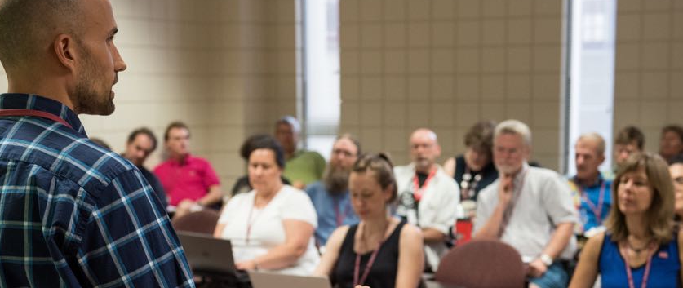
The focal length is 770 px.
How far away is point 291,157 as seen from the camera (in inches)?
273

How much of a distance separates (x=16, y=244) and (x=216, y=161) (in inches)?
266

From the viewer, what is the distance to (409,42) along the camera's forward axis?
7.37 m

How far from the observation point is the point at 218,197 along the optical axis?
6725mm

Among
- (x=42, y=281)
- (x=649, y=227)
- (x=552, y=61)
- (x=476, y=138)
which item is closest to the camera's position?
(x=42, y=281)

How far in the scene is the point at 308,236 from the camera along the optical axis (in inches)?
167

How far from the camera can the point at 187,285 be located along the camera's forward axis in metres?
1.10

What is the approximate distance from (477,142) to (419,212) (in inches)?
38.3

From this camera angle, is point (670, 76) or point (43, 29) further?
point (670, 76)

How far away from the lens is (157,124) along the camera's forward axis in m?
7.20

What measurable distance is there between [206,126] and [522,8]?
3.27m

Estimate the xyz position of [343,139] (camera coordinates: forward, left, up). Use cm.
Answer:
(582, -2, 3)

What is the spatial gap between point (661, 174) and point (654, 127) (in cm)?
365

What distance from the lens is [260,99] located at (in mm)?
7960

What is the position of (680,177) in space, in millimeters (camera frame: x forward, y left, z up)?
(3741, -1651, -163)

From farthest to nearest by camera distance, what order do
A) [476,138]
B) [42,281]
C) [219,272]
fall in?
[476,138], [219,272], [42,281]

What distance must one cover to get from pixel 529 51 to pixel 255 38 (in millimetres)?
2755

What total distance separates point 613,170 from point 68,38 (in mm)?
5789

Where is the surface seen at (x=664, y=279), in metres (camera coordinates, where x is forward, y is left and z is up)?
(3.14, -1.32, -0.55)

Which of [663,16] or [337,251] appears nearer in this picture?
[337,251]

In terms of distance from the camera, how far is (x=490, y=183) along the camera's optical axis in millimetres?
5586

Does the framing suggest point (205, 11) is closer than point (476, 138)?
No

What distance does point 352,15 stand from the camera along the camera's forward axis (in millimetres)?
7557
